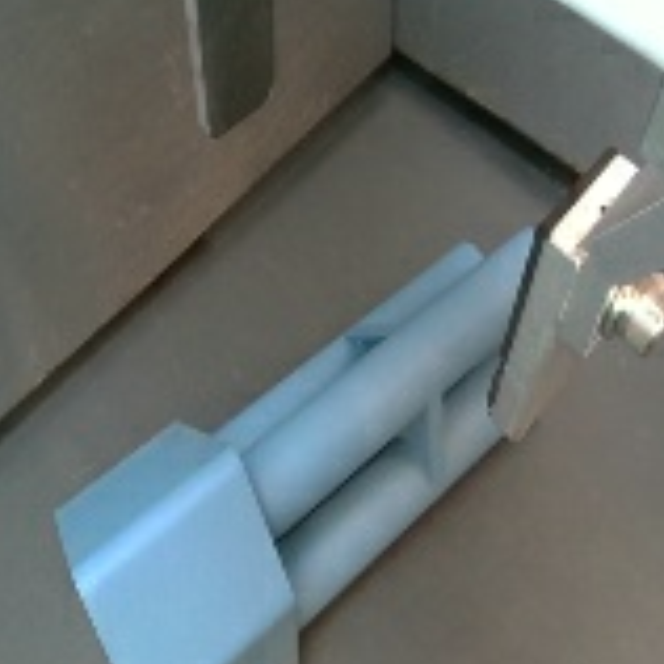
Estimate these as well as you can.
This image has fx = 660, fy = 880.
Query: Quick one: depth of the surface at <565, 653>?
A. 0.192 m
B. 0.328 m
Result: A. 0.192 m
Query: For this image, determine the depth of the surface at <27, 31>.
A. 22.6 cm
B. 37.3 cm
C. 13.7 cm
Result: A. 22.6 cm
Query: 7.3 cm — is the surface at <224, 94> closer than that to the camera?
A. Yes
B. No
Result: B. No
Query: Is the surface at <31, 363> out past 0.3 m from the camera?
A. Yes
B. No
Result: B. No
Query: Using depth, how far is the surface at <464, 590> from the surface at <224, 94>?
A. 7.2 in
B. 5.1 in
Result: B. 5.1 in
